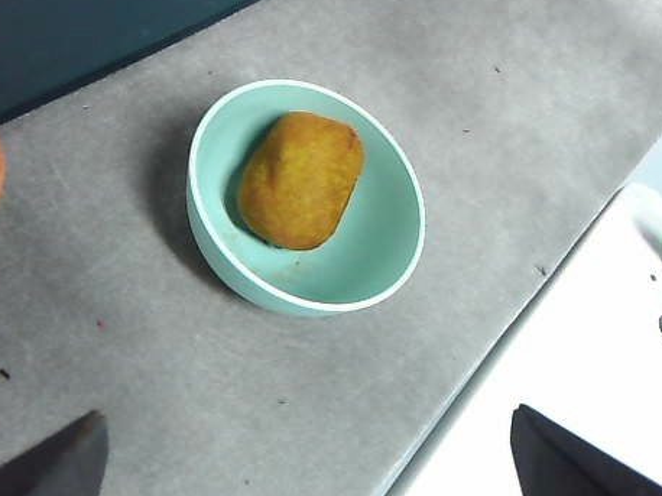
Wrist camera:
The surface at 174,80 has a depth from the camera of 0.36 m.
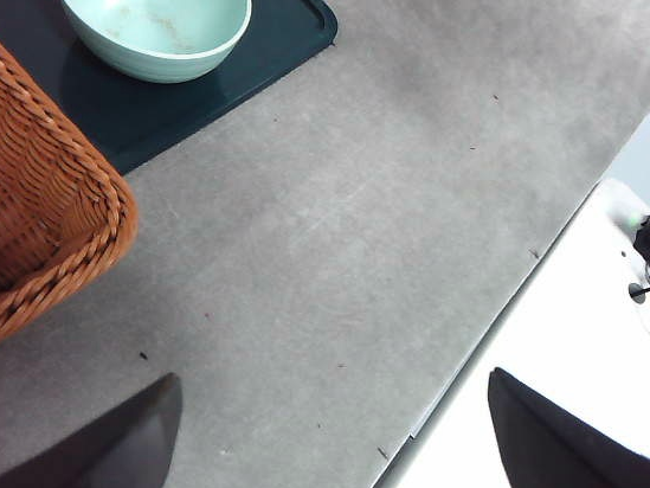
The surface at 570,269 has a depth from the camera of 0.46 m.
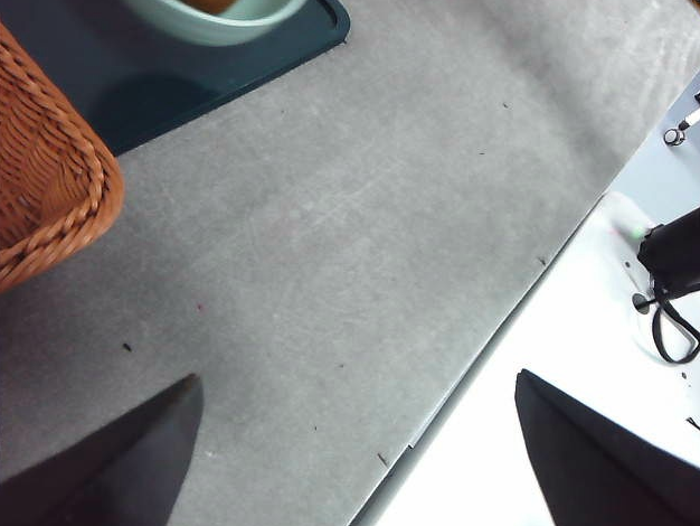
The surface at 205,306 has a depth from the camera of 0.30 m.
